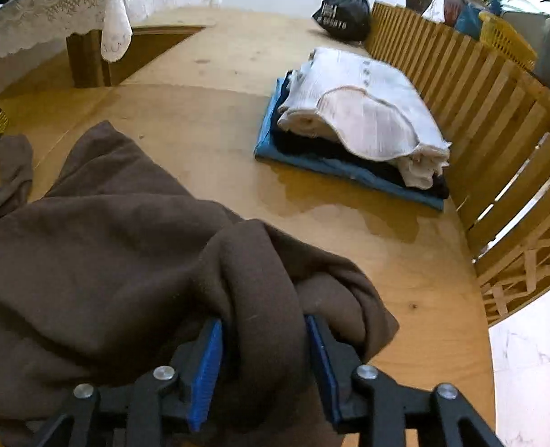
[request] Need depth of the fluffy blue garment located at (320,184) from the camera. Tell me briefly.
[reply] This photo doesn't show any fluffy blue garment.
